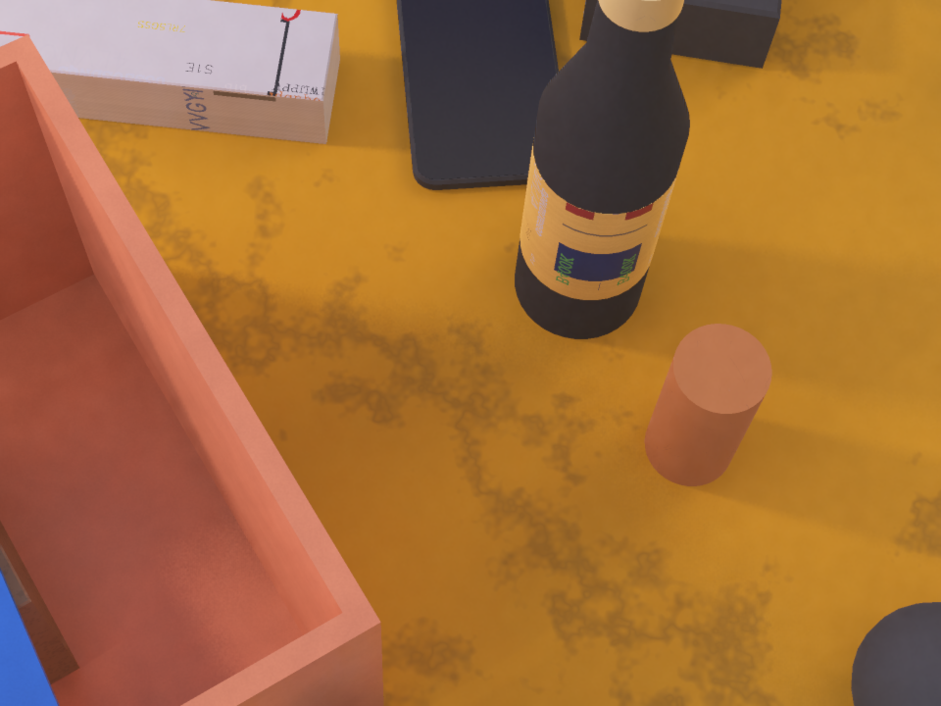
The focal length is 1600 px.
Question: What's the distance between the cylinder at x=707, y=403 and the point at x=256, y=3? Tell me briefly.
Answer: Somewhere around 33.3 cm.

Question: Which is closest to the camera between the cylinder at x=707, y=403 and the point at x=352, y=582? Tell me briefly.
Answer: The point at x=352, y=582, by the look of it.

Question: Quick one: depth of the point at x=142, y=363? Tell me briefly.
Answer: 72.1 cm, roughly.

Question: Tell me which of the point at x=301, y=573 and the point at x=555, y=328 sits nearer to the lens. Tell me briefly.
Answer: The point at x=301, y=573, I think.

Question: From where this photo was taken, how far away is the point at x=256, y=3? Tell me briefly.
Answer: It's roughly 81.2 cm from the lens.

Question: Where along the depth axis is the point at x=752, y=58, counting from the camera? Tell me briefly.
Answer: 79.9 cm.

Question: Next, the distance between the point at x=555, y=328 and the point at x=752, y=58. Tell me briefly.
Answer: I'd say 18.2 cm.

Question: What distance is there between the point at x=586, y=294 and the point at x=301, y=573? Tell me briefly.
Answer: My estimate is 20.5 cm.

